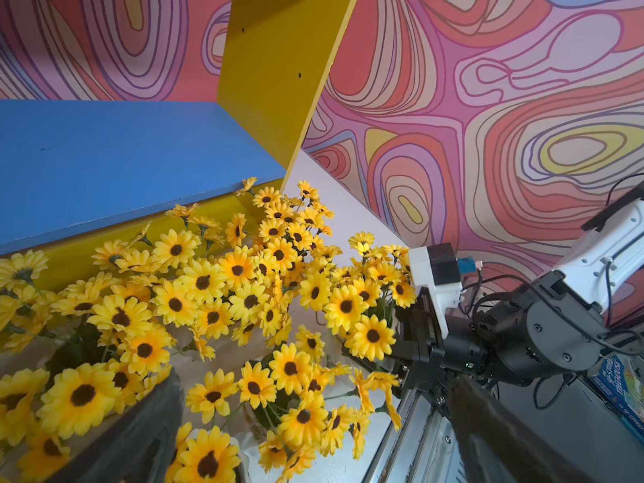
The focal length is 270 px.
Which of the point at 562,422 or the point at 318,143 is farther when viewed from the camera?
the point at 318,143

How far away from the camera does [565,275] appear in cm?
31.4

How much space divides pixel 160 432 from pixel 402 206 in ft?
2.547

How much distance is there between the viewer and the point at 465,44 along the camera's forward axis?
591 mm

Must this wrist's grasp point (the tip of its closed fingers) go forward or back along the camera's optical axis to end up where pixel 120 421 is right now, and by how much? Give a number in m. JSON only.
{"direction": "back", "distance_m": 0.026}

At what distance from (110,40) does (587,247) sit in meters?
0.802

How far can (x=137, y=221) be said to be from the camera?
28.8 cm

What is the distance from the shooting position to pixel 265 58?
40.6 cm

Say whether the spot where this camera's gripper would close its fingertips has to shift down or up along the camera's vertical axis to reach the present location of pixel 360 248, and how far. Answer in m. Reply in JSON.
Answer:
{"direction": "up", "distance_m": 0.041}

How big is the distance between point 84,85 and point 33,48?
80 mm

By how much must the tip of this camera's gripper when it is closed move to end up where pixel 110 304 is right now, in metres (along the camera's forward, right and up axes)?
(0.097, -0.152, 0.006)

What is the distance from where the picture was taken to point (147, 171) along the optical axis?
1.034ft

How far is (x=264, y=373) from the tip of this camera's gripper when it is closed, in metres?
0.143

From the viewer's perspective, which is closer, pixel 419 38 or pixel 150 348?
pixel 150 348

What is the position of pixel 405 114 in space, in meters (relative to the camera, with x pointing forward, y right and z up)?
(0.705, 0.218, 0.311)

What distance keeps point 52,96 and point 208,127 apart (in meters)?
0.307

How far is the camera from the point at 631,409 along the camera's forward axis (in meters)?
0.613

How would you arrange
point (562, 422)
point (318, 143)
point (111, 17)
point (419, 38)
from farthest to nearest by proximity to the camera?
point (318, 143)
point (419, 38)
point (562, 422)
point (111, 17)

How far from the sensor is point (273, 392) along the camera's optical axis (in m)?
0.212

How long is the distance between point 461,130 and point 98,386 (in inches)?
29.54

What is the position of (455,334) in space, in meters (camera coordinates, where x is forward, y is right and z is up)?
(0.307, 0.149, -0.097)

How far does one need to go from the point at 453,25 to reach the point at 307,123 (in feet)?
1.495

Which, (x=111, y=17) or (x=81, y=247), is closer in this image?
(x=81, y=247)

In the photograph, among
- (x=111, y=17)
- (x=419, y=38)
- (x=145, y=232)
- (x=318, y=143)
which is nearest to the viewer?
(x=145, y=232)

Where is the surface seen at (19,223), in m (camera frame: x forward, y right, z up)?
(0.217, -0.252, 0.014)

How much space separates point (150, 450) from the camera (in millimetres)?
79

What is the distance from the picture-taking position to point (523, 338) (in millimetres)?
259
